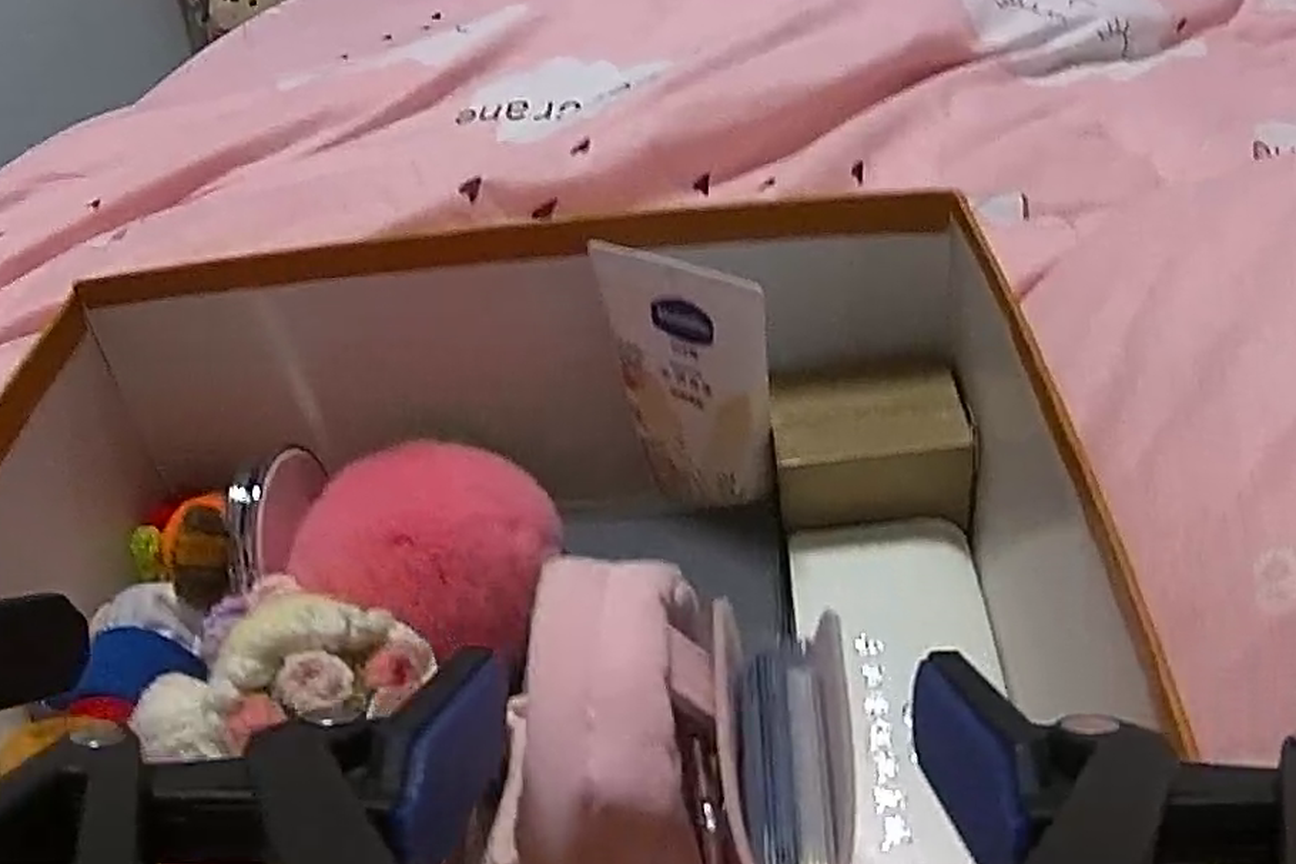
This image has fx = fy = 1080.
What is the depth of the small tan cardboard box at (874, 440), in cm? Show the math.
Real span ≈ 4.8 cm
Edge pixels: (874, 372), (874, 526)
Apparent span = 526 - 372 = 154 px
Depth = focal length × real span / apparent span = 1080 × 4.8 / 154 = 33.7 cm
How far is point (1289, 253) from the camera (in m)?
0.317
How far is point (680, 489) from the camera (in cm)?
34.3
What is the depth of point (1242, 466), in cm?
26.3
